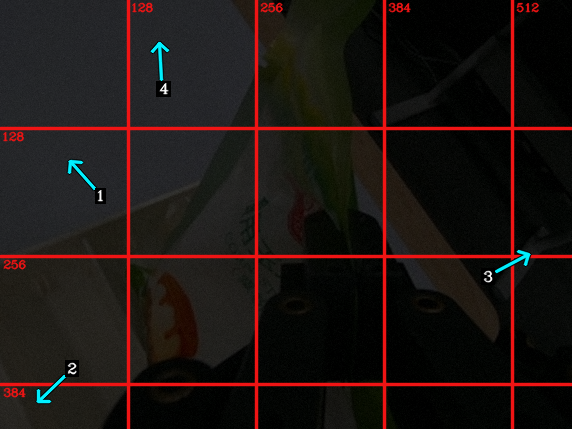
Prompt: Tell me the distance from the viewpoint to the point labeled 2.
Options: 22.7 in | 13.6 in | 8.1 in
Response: 8.1 in

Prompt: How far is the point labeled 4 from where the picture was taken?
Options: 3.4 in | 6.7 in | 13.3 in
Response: 13.3 in

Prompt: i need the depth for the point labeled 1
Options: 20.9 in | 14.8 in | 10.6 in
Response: 10.6 in

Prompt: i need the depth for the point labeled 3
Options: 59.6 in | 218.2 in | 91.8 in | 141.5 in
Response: 59.6 in

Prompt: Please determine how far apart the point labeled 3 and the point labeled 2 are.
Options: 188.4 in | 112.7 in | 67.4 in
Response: 67.4 in

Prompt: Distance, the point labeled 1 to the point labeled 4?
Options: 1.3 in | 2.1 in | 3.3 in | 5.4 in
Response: 5.4 in

